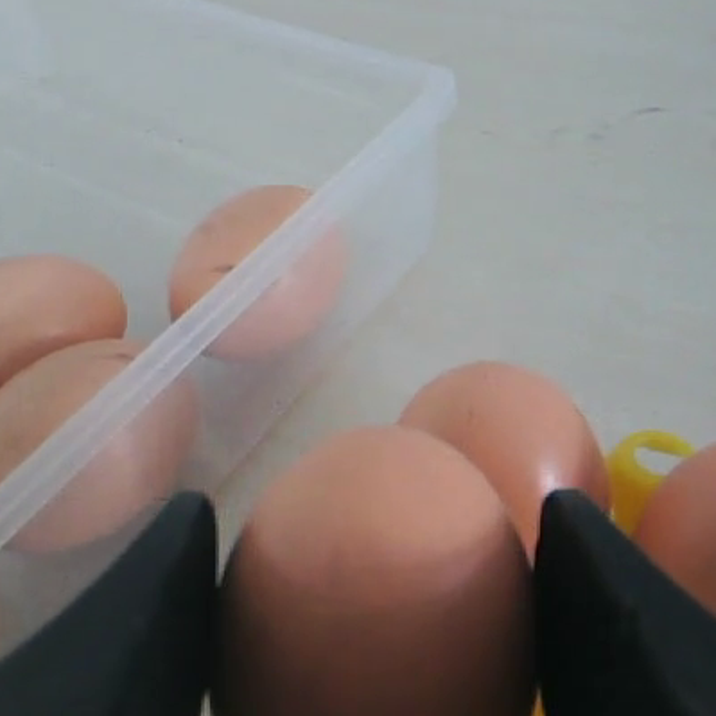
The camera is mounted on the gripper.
From where the picture was taken, the brown egg at [370, 645] is about 3.6 inches away.
